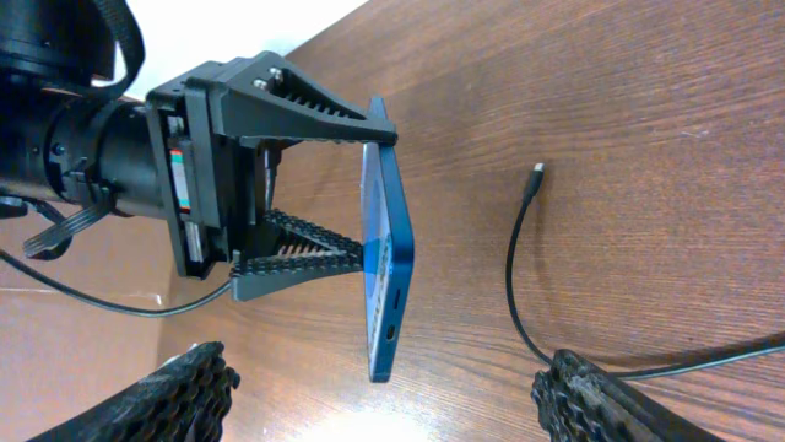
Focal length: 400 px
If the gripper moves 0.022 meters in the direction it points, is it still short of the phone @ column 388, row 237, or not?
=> Yes.
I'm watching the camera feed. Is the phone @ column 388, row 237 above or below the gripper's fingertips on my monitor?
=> Above.
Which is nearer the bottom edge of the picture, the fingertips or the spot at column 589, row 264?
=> The fingertips.
